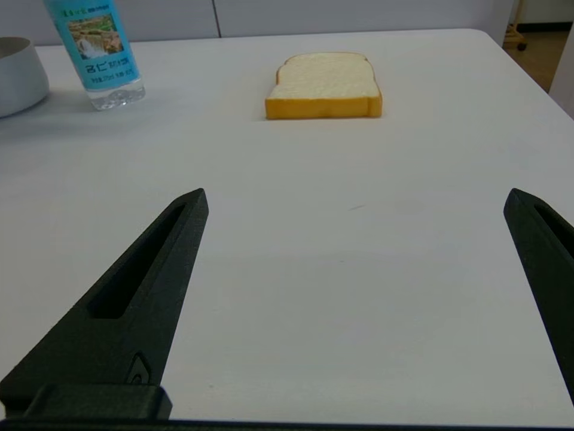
(1) does the spot at pixel (480, 134) exceed 10 cm in distance from the camera
A: Yes B: No
Solution: A
(2) Depth estimate for the spot at pixel (522, 147), please.
A: 51.8 cm B: 34.0 cm
Solution: B
(3) Please identify which of the spot at pixel (451, 360) and the spot at pixel (159, 166) is nearest the camera.
A: the spot at pixel (159, 166) B: the spot at pixel (451, 360)
Solution: B
(4) How far does the camera sit from the spot at pixel (278, 211)?
A: 30.2 cm B: 13.8 cm C: 66.0 cm D: 144.3 cm
Solution: A
(5) Need to know if the spot at pixel (63, 51) is further from the camera than the spot at pixel (340, 98).
A: No B: Yes
Solution: B
(6) Any idea how far the spot at pixel (480, 134) is from the spot at pixel (522, 147)?
A: 3.9 cm B: 2.7 cm
Solution: A
